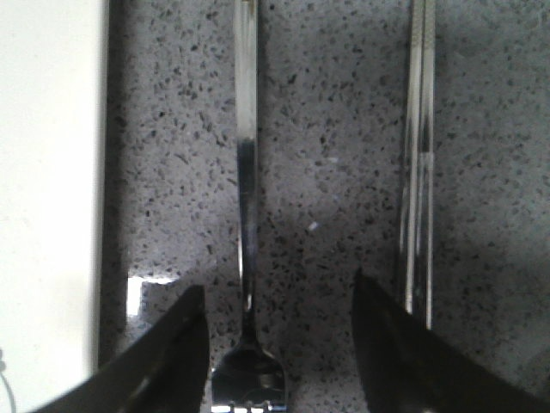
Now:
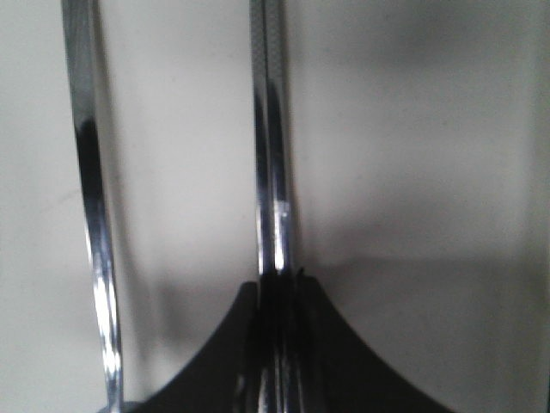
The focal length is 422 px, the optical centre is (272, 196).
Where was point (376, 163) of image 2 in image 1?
out of view
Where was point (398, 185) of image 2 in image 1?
out of view
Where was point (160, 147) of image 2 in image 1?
out of view
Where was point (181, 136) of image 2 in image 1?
out of view
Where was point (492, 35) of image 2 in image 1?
out of view
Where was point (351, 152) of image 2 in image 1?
out of view
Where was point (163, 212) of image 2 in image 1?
out of view
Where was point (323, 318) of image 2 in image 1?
on the gripper
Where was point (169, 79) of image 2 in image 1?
out of view
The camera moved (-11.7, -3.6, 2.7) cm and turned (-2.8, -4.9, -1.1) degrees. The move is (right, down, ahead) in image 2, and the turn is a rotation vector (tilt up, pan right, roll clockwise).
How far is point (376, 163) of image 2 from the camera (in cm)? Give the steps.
In image 1: out of view, so can't triangulate
Depth by eye ≈ 12.4 cm
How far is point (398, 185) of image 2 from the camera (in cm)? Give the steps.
In image 1: out of view, so can't triangulate
Depth by eye ≈ 12.4 cm
